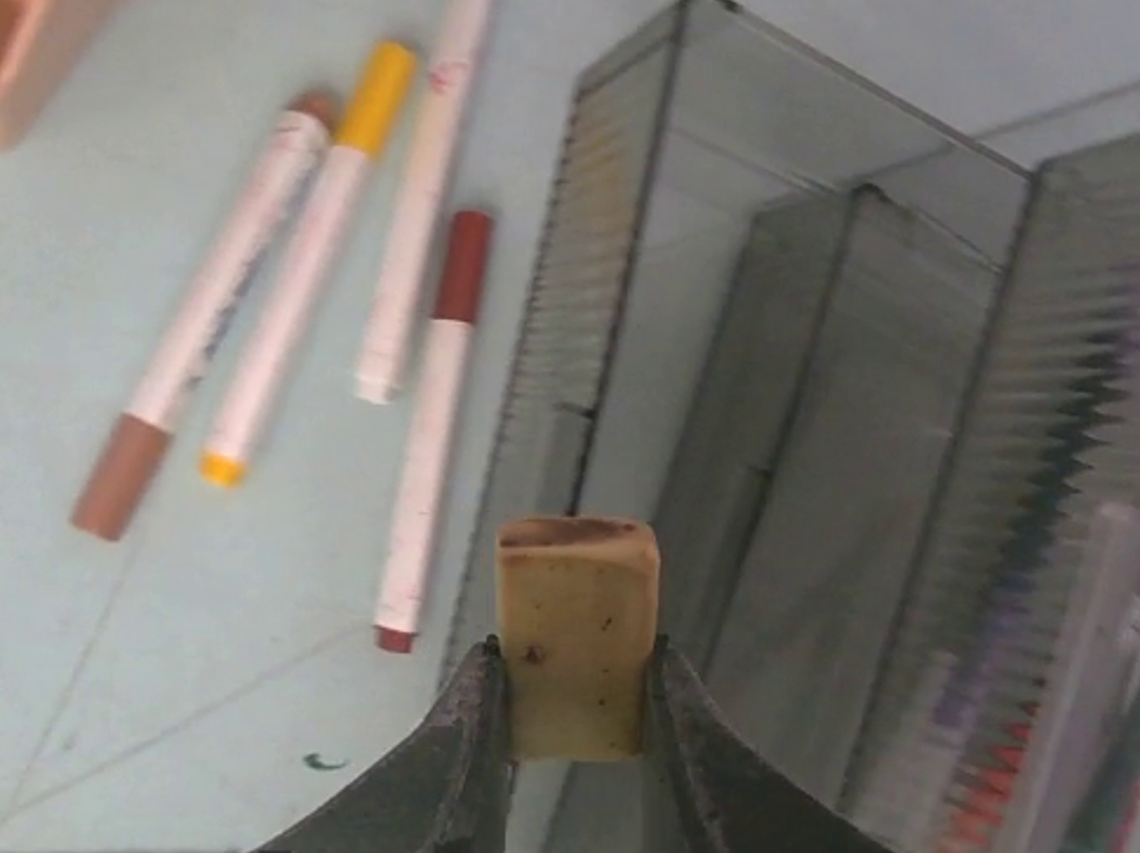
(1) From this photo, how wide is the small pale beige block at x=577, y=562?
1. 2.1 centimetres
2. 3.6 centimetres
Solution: 1. 2.1 centimetres
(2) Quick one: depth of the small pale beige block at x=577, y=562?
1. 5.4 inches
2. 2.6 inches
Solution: 1. 5.4 inches
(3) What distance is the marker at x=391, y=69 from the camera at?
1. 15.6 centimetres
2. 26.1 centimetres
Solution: 2. 26.1 centimetres
